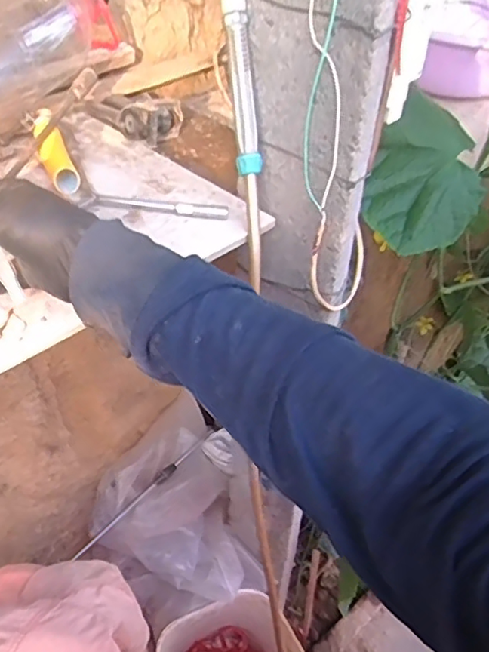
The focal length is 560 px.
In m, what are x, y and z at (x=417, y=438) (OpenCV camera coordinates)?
(0.097, 0.065, 0.322)

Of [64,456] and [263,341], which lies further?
[64,456]

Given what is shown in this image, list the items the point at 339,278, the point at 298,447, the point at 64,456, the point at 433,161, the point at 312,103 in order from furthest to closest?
the point at 64,456 > the point at 433,161 > the point at 339,278 > the point at 312,103 > the point at 298,447

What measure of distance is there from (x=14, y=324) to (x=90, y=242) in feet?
0.388

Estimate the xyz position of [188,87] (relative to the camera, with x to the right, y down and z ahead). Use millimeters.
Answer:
(-91, -360, 936)

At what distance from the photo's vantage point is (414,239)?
27.43 inches

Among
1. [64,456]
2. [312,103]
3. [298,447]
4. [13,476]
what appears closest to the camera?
[298,447]

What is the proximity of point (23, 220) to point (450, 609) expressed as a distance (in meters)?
0.353

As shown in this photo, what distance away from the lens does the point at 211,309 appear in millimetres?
366

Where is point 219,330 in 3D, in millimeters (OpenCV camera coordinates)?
(-16, 5, 361)

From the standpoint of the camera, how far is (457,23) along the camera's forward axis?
117.7 centimetres

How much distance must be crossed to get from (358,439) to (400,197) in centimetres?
43.7

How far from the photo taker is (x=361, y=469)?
32.7 cm

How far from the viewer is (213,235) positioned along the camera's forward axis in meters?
0.564

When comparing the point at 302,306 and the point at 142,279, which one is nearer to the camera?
the point at 142,279

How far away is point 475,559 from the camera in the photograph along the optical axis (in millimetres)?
277

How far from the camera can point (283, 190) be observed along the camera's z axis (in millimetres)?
606

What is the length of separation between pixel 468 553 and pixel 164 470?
2.427 feet

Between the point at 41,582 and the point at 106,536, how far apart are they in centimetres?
27.3

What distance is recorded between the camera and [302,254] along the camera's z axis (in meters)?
0.624

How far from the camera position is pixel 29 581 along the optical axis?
65.7cm

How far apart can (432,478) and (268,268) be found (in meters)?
0.387

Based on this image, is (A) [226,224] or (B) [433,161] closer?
(A) [226,224]
